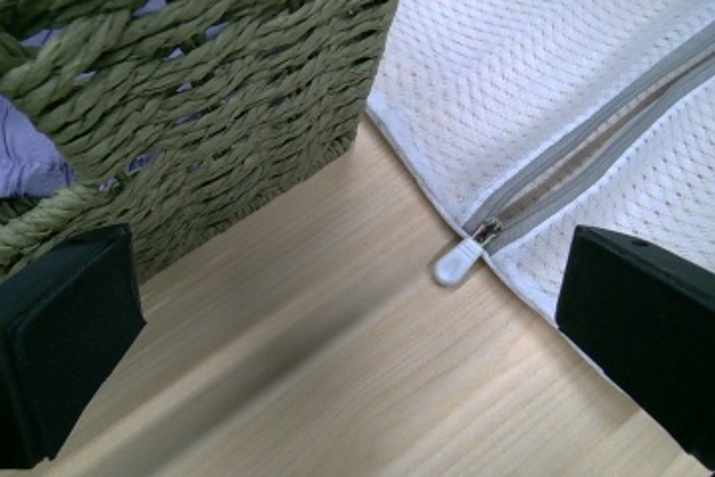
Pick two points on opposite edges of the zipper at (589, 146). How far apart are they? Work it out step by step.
Physical size ≈ 2.2 cm
Opposite edges: (576, 129), (607, 169)
Size in pixels = sqrt((607 - 576)^2 + (169 - 129)^2) = 51 px
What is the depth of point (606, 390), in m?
0.154
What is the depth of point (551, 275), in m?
0.165
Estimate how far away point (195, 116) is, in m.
0.098
